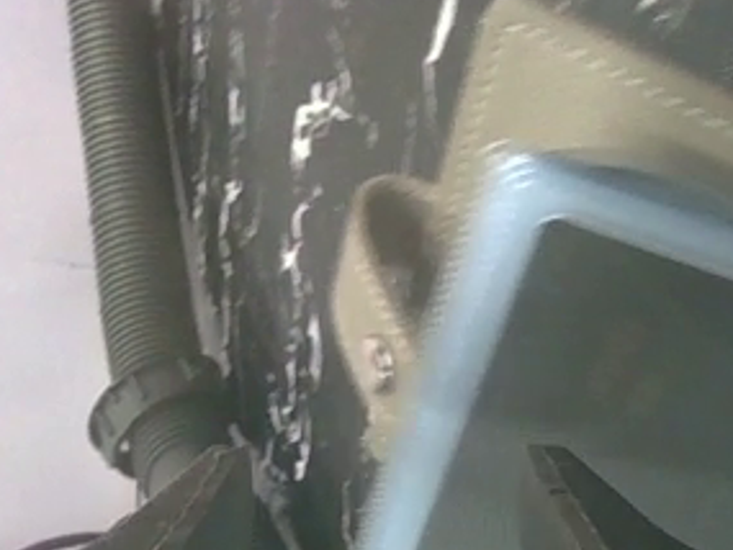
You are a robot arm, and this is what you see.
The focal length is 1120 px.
- measured depth of the point at (55, 281) (cm): 75
- range offset the point at (91, 11) behind the point at (232, 248) (cm): 9
- the point at (155, 433) camera distance (cm): 49
- the point at (86, 32) farther than the point at (597, 168) by (cm): 45
- the point at (201, 32) depth estimate (cm): 52
